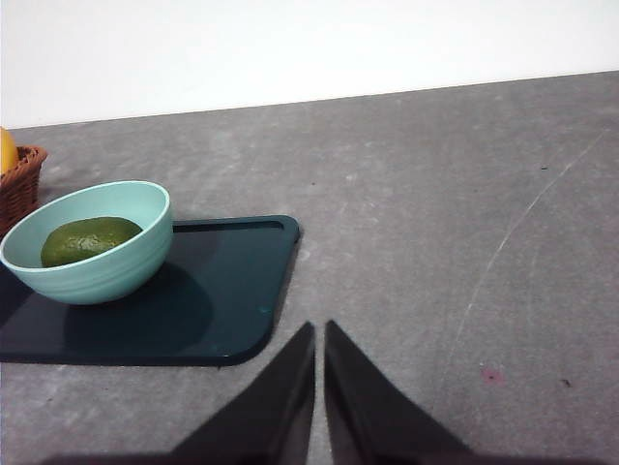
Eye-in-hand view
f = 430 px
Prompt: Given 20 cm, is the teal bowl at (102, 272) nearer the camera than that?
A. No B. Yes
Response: A.

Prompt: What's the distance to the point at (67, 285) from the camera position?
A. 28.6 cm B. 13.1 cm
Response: A.

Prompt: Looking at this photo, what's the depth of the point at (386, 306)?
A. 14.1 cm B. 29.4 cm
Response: B.

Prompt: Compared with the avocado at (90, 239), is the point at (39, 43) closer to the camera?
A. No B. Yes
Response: A.

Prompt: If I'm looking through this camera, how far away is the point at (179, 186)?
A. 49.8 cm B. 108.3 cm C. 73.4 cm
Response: A.

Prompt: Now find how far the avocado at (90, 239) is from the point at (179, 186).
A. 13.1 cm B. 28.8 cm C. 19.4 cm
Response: C.

